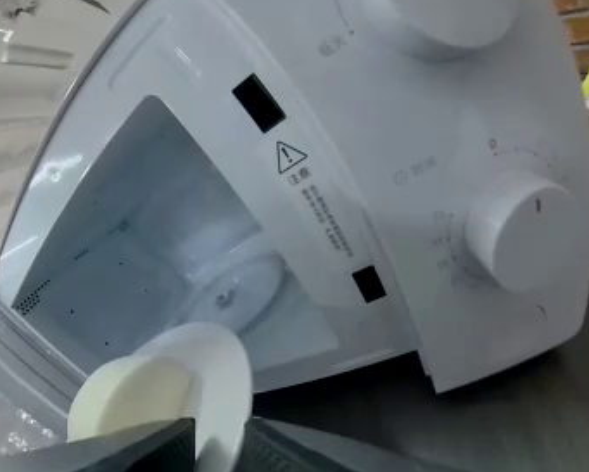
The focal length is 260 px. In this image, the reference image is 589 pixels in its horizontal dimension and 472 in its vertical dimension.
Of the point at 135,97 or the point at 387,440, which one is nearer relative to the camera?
the point at 135,97

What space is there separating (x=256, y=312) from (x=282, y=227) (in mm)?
152

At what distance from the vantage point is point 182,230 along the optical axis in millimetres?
423

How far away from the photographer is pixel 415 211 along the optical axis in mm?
90

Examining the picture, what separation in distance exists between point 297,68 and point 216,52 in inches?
1.81

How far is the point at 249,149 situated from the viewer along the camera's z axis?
11.4 centimetres

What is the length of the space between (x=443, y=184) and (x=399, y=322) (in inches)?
3.76

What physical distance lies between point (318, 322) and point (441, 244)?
4.82 inches

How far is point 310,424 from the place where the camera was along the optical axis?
6.48 inches

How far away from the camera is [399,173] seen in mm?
85

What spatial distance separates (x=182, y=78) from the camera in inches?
3.91

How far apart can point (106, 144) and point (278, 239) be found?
0.332 feet

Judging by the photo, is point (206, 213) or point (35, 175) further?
point (206, 213)

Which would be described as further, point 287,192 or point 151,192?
point 151,192

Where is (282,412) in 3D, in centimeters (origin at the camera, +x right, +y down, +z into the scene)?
(-0.3, 14.1, 18.3)

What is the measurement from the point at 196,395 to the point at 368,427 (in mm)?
119

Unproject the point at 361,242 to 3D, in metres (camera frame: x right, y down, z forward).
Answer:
(0.033, 0.003, 0.131)

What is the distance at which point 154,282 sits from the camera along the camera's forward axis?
1.315 feet

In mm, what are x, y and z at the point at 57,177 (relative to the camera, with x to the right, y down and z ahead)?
(-133, -42, 113)

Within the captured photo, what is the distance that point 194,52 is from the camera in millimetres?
95

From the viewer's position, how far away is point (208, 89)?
102mm

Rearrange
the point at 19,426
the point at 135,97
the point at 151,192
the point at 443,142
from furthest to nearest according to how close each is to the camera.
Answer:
1. the point at 151,192
2. the point at 19,426
3. the point at 135,97
4. the point at 443,142

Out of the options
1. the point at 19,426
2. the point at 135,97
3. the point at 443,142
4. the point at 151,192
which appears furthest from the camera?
the point at 151,192
